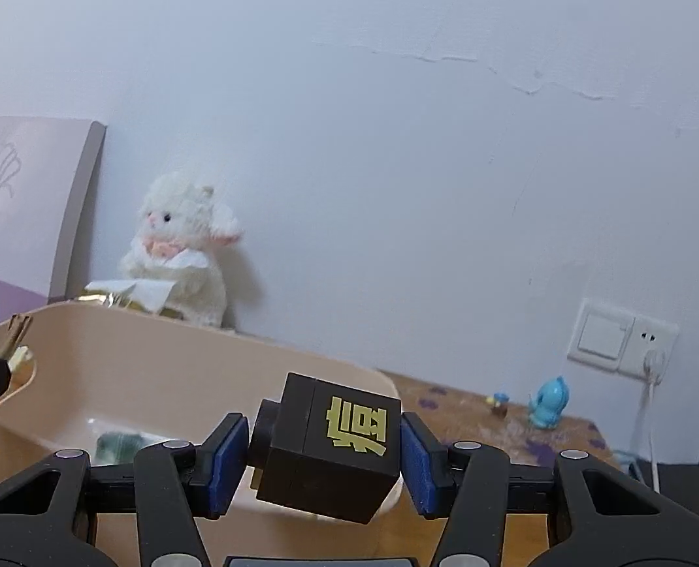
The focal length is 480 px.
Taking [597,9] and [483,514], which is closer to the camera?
[483,514]

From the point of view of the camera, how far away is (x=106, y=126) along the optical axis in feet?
2.303

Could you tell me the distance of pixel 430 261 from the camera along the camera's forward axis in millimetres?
659

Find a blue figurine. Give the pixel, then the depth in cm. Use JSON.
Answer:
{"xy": [549, 402], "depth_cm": 59.4}

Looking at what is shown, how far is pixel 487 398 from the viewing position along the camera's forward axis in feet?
2.057

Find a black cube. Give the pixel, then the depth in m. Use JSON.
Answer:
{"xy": [333, 451], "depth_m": 0.120}

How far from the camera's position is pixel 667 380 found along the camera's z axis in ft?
2.046

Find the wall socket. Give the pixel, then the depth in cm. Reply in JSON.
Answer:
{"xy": [624, 337], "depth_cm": 62.4}

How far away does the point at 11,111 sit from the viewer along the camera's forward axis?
728mm

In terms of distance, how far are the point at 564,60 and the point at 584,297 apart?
1.085 ft

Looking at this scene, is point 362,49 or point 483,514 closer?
point 483,514

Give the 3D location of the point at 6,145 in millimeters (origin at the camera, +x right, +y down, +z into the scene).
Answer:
(-601, -257, 689)

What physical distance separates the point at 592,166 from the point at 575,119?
6.8 centimetres

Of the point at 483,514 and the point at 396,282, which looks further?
the point at 396,282

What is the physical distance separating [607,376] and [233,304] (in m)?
0.567

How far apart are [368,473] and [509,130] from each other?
59.3 centimetres

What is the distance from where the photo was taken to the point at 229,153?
67.8 cm

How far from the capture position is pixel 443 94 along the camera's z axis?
2.026ft

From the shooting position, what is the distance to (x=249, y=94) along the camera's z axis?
65.8cm

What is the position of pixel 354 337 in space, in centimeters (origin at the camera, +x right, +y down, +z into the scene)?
(0.7, 7.7, 69.4)
